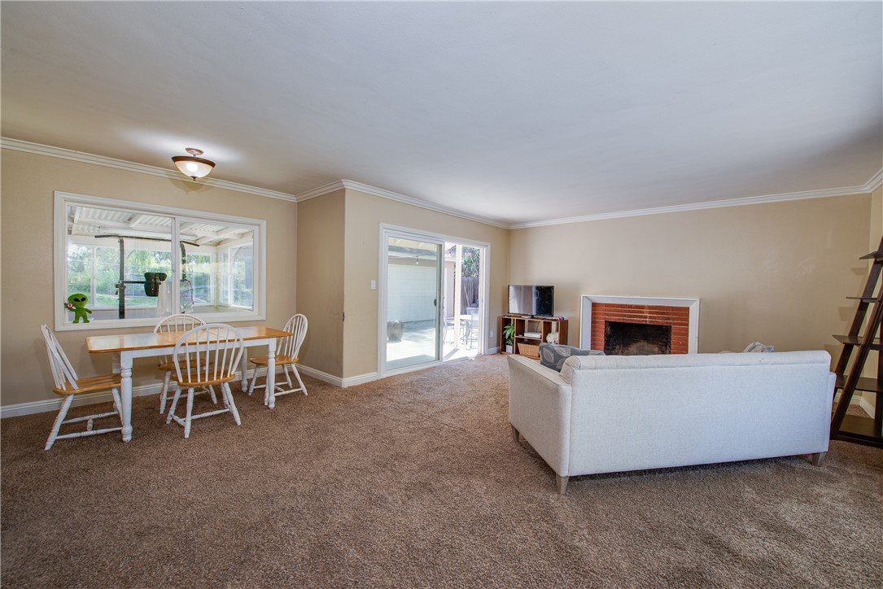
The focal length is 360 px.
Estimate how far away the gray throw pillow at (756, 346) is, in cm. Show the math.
Edges: (742, 350), (773, 350)
Actual size ≈ 24.9 cm
Size in the image = 773 - 742 = 31 px
Depth = focal length × actual size / size in the image = 360 × 24.9 / 31 = 289.2 cm
